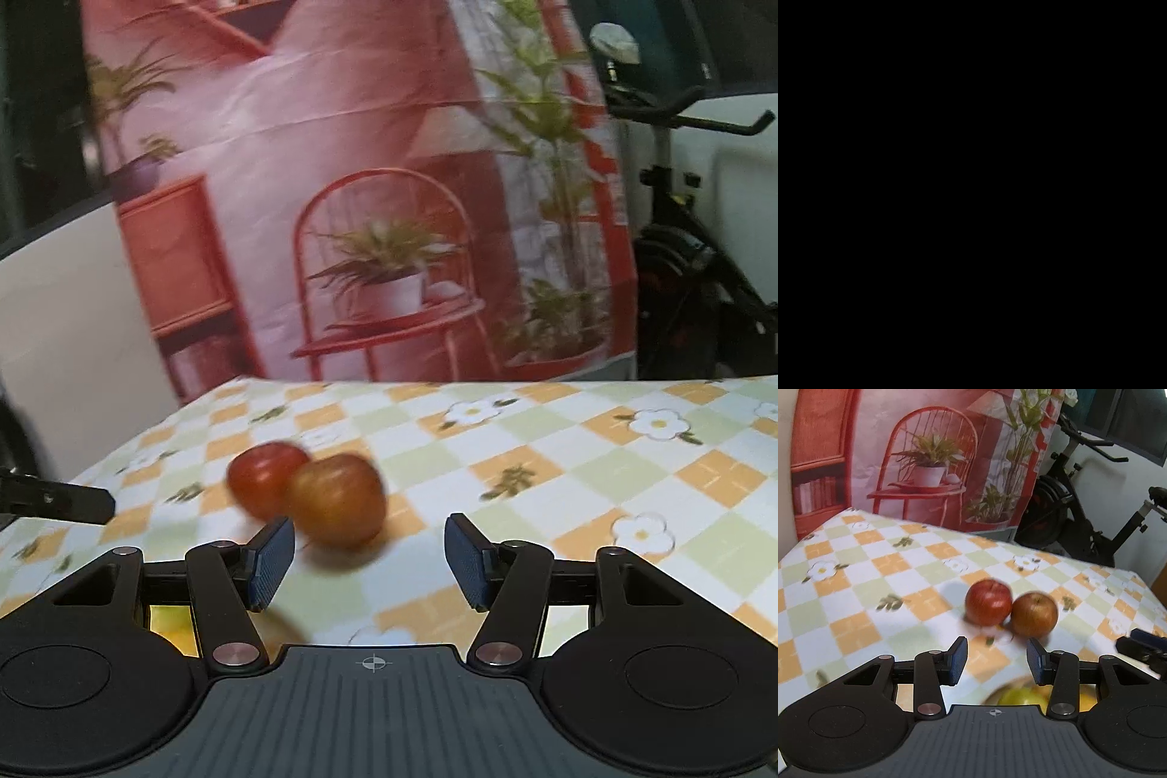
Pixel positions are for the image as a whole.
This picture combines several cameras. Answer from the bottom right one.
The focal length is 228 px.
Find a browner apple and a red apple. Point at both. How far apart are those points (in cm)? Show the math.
Browner apple: pixel (1034, 614), depth ~ 27.9 cm
Red apple: pixel (988, 602), depth ~ 27.1 cm
Offset across the image ~ 5.8 cm
Depth offset = 27.9 - 27.1 = 0.8 cm
Total distance = sqrt(offset across the image**2 + depth offset**2) = sqrt(5.8**2 + 0.8**2) = 5.9 cm
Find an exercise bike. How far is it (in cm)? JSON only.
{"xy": [1079, 531], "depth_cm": 126.0}
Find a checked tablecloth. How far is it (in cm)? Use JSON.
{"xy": [858, 578], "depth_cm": 30.6}
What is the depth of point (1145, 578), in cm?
129.5
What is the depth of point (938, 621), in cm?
29.2
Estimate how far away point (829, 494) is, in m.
0.54
